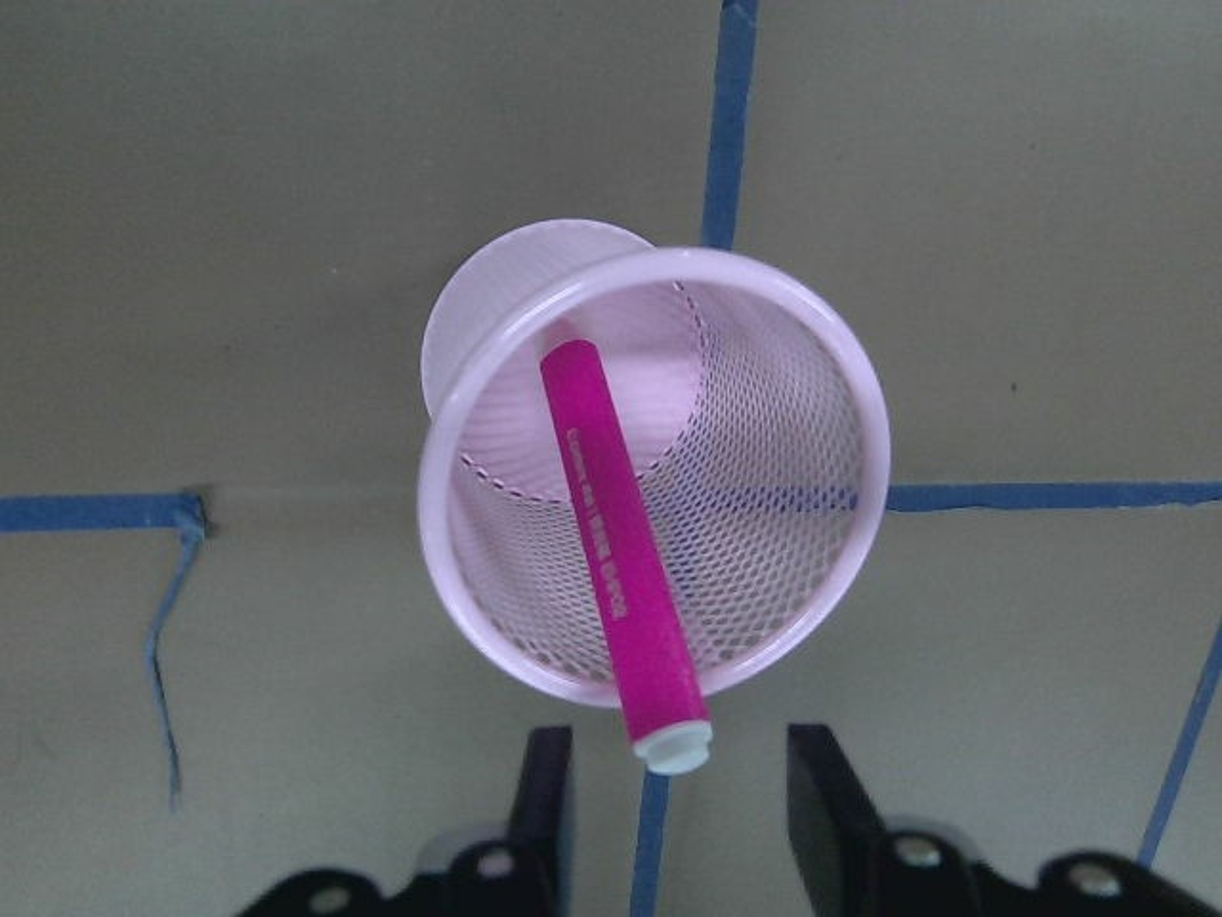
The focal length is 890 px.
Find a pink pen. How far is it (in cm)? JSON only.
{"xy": [652, 660], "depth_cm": 16.9}
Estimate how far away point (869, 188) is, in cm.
25.7
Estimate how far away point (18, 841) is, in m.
0.26
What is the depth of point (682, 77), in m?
0.23
